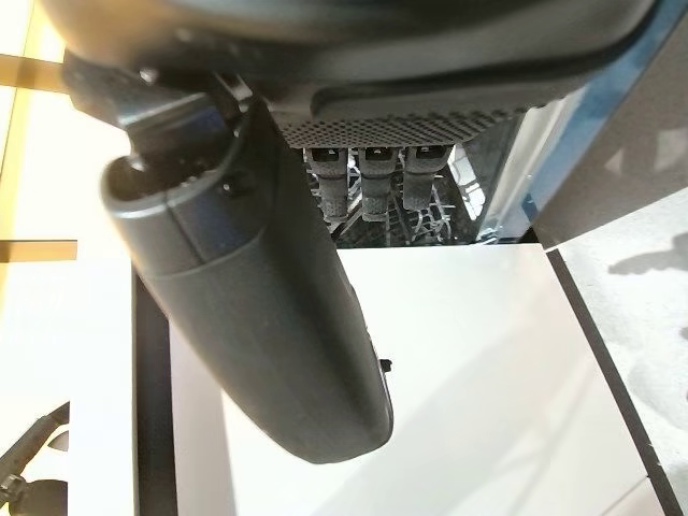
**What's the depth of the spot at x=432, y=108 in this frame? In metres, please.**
Approx. 0.063 m

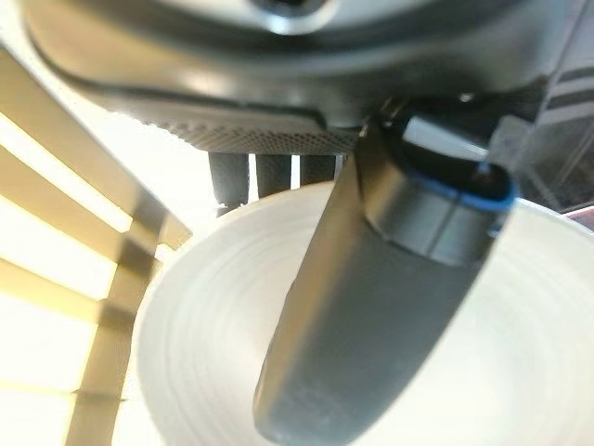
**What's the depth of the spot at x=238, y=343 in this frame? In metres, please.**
Approx. 0.126 m

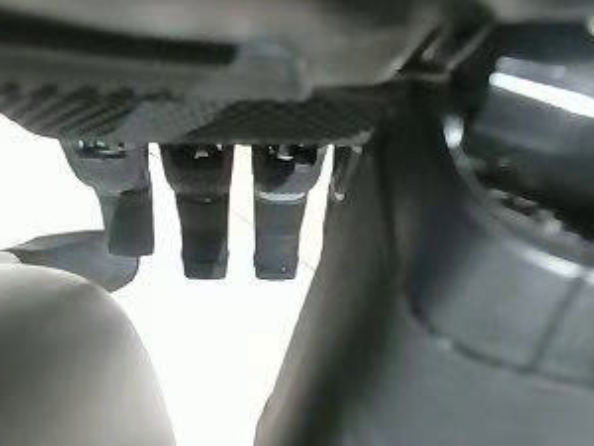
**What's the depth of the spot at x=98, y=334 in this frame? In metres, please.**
Approx. 0.092 m

